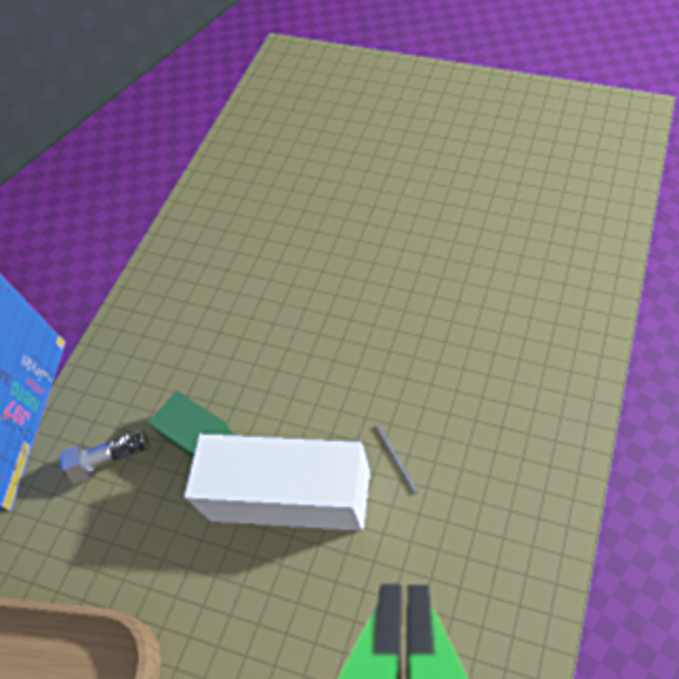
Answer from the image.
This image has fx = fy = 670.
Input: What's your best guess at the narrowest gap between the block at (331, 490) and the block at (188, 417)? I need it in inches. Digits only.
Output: 0.2
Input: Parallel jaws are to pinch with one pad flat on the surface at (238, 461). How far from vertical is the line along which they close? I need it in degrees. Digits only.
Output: 0
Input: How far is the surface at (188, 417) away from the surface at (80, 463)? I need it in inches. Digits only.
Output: 3.1
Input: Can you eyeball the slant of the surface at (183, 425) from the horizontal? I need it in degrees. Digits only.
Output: 0
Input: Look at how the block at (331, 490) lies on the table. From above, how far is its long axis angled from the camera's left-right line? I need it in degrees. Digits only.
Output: 7
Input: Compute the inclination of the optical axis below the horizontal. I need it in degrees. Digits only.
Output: 57
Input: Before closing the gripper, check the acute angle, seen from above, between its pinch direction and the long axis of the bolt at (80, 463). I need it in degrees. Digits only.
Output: 22
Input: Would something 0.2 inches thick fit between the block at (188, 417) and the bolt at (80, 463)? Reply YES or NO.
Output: YES
